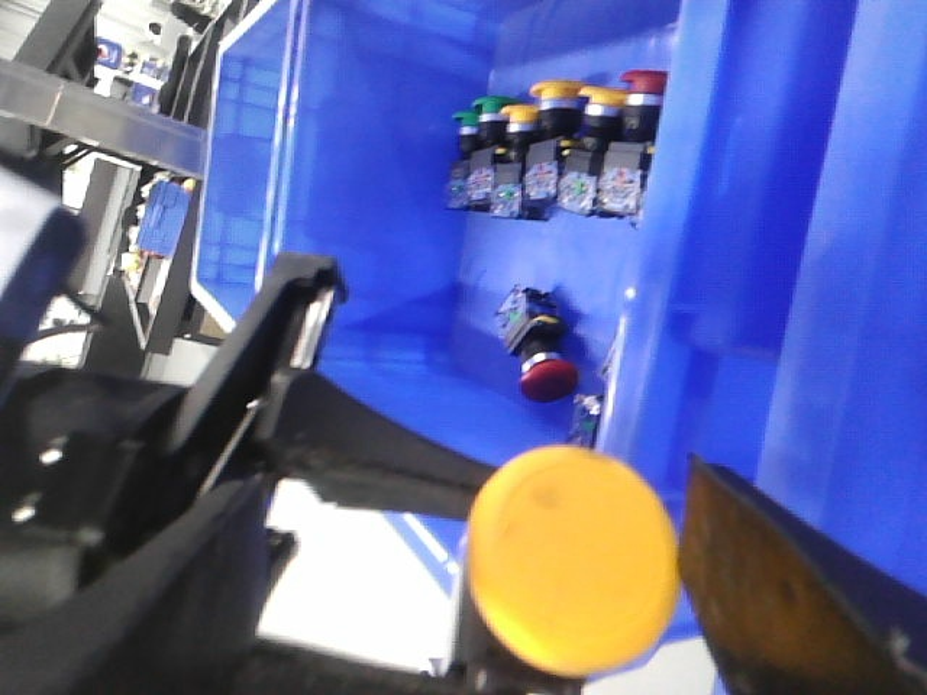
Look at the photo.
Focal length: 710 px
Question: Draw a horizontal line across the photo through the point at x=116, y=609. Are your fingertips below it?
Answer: Nope.

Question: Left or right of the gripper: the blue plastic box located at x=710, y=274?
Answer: Easy: right.

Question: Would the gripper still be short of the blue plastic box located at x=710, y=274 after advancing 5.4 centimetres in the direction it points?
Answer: Yep

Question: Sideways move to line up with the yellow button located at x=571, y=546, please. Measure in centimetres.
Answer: From here, 1.5 centimetres to the right.

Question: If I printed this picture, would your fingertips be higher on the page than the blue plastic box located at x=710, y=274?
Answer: Nope.

